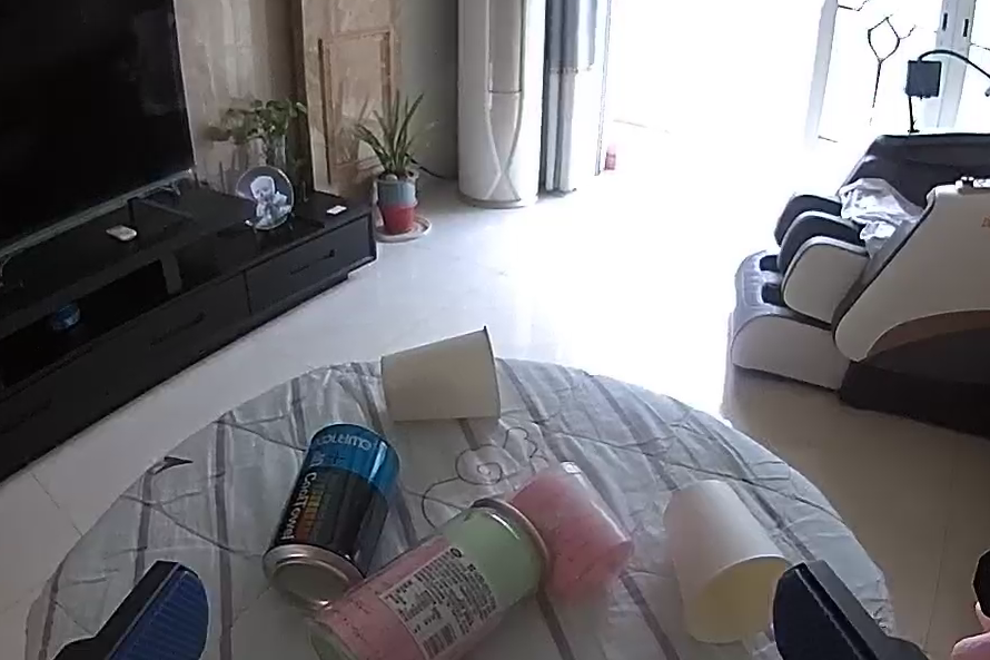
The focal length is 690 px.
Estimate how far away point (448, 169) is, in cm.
307.5
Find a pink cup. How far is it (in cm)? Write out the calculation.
Location: (584, 538)
Edge pixels: (548, 470), (599, 590)
Apparent size = √((599 − 548)² + (590 − 470)²) = 130 px
Actual size ≈ 8.1 cm
Distance = focal length × actual size ÷ apparent size = 690 × 8.1 ÷ 130 = 43.0 cm
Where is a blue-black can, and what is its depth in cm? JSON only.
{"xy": [324, 542], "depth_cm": 37.4}
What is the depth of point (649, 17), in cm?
308.5
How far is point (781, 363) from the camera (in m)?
1.801
